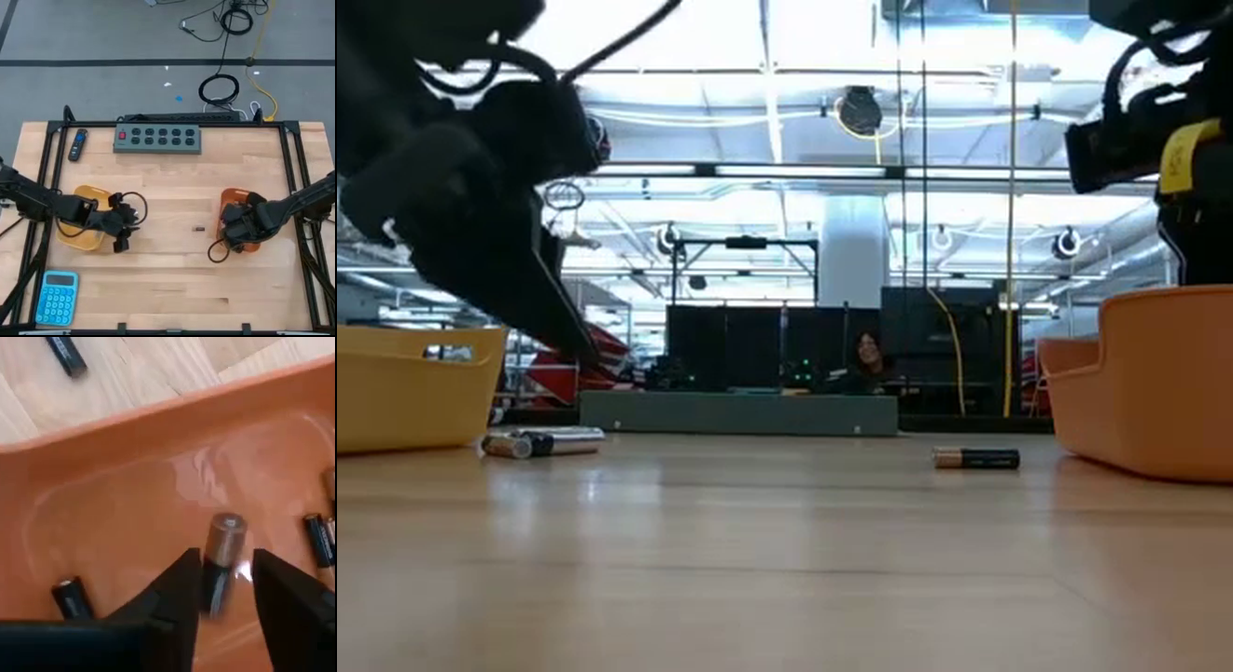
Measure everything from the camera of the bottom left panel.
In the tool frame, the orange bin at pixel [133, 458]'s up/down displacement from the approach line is 1 in up.
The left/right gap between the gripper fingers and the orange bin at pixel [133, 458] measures 2 in left.
